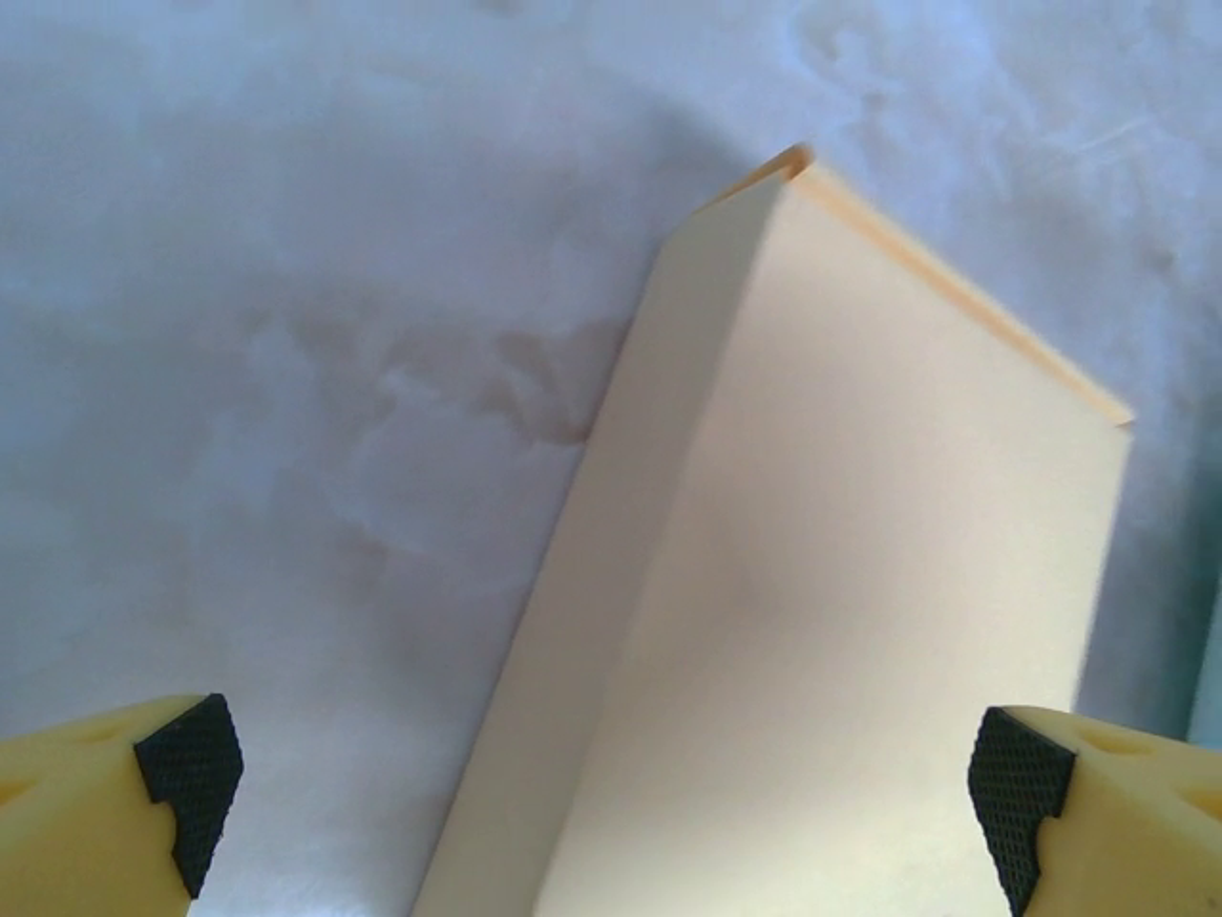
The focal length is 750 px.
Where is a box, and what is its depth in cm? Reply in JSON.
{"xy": [839, 612], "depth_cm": 12.3}
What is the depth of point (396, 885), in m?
0.13
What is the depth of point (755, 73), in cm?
17.5
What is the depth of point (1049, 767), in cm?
7.9
